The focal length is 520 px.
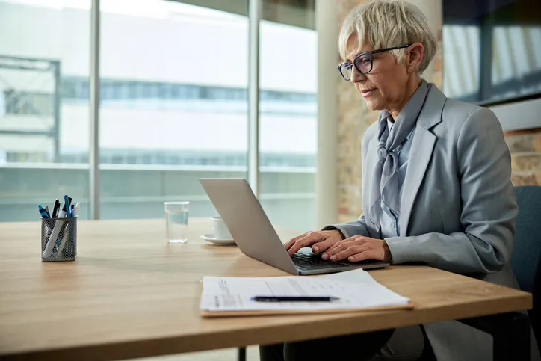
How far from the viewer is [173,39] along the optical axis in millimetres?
4172

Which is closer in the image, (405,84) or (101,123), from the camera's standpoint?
(405,84)

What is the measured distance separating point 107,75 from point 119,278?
10.6 feet

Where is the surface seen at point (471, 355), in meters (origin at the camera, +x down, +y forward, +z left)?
(0.36, 1.07, -0.41)

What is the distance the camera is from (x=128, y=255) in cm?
128

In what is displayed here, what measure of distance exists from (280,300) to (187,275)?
306 mm

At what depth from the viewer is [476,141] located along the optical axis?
1235 millimetres

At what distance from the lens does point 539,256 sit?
51.8 inches

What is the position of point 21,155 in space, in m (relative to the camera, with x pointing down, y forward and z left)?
(-0.18, 3.69, 1.77)

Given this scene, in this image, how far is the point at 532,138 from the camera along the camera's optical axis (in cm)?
201

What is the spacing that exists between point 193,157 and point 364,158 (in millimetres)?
2778

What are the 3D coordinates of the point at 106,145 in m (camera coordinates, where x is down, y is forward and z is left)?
(-0.27, 3.93, 1.24)

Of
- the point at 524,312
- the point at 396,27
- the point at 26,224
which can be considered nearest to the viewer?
the point at 524,312

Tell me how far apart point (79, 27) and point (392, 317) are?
12.2 ft

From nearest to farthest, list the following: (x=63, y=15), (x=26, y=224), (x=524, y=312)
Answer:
(x=524, y=312) → (x=26, y=224) → (x=63, y=15)

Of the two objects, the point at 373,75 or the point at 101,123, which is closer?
the point at 373,75

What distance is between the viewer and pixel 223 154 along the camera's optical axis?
14.5 ft

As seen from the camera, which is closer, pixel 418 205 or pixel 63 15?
pixel 418 205

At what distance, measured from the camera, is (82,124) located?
3.84 meters

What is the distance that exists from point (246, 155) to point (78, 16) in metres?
1.71

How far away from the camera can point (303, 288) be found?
0.86 metres

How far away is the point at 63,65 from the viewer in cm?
379

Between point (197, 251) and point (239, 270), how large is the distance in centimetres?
30
